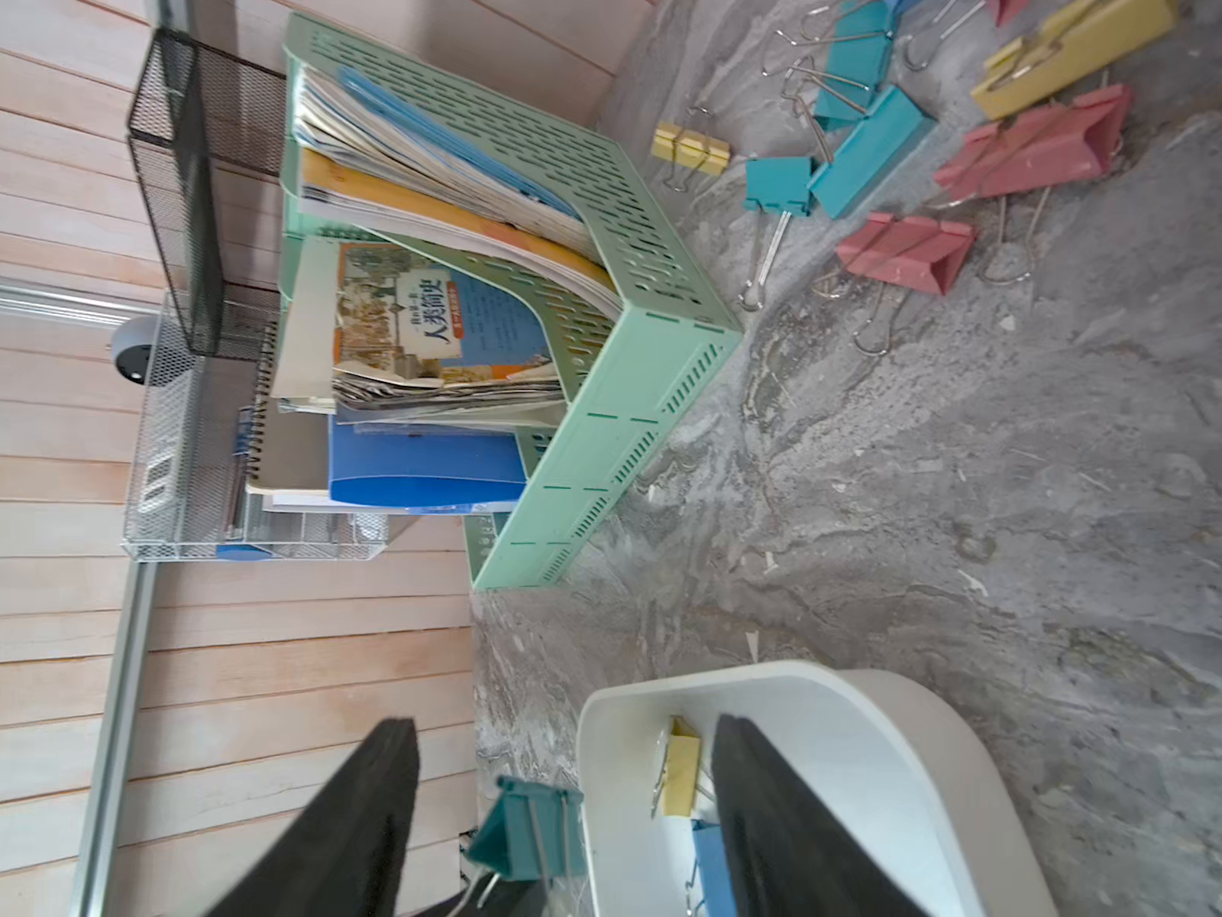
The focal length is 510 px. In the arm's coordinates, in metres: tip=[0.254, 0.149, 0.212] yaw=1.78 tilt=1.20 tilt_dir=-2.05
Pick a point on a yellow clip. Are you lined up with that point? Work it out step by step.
Yellow clip: at (1098, 30)
Spot straight below the gripper: (1074, 654)
Gap right in the picture ≈ 0.035 m
Gap up in the picture ≈ 0.201 m
Picture right, in the arm's axes = (cos(yaw), sin(yaw)) = (cos(1.78), sin(1.78)) = (-0.208, 0.978)
Picture up, in the arm's axes = (-sin(yaw), cos(yaw)) = (-0.978, -0.208)
Move = gap right × picture right + gap up × picture up = 0.035 × (-0.208, 0.978) + 0.201 × (-0.978, -0.208) = (-0.204, -0.008) m
Goal = tip + move = (0.254, 0.149) + (-0.204, -0.008) = (0.050, 0.141) m
Distance to move = √((-0.204)² + (-0.008)²) = 0.204 m
Lined up (within 0.02 m)? 0.204 ≥ 0.02, so no
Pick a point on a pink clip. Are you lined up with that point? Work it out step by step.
Pink clip: at (915, 250)
Spot straight below the gripper: (1074, 654)
Gap right in the picture ≈ -0.028 m
Gap up in the picture ≈ 0.155 m
Picture right, in the arm's axes = (cos(yaw), sin(yaw)) = (cos(1.78), sin(1.78)) = (-0.208, 0.978)
Picture up, in the arm's axes = (-sin(yaw), cos(yaw)) = (-0.978, -0.208)
Move = gap right × picture right + gap up × picture up = -0.028 × (-0.208, 0.978) + 0.155 × (-0.978, -0.208) = (-0.146, -0.060) m
Goal = tip + move = (0.254, 0.149) + (-0.146, -0.060) = (0.108, 0.089) m
Distance to move = √((-0.146)² + (-0.060)²) = 0.158 m
Lined up (within 0.02 m)? 0.158 ≥ 0.02, so no
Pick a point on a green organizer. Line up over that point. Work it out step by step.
Green organizer: at (635, 367)
Spot straight below the gripper: (1074, 654)
Gap right in the picture ≈ -0.170 m
Gap up in the picture ≈ 0.138 m
Picture right, in the arm's axes = (cos(yaw), sin(yaw)) = (cos(1.78), sin(1.78)) = (-0.208, 0.978)
Picture up, in the arm's axes = (-sin(yaw), cos(yaw)) = (-0.978, -0.208)
Move = gap right × picture right + gap up × picture up = -0.170 × (-0.208, 0.978) + 0.138 × (-0.978, -0.208) = (-0.100, -0.195) m
Goal = tip + move = (0.254, 0.149) + (-0.100, -0.195) = (0.154, -0.046) m
Distance to move = √((-0.100)² + (-0.195)²) = 0.219 m
Already lined up (within 0.02 m)? 0.219 ≥ 0.02, so no
